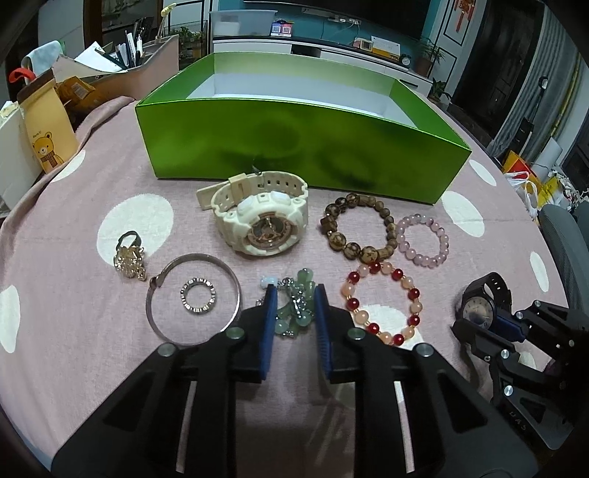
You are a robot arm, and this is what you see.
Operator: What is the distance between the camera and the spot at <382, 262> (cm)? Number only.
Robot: 15.3
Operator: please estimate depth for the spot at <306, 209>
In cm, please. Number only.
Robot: 13.5
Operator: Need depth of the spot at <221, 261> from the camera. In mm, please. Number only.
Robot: 134
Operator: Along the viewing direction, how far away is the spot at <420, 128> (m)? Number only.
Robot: 0.219
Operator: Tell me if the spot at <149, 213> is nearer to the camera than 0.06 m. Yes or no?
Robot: no
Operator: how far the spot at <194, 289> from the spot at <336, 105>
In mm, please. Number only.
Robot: 319
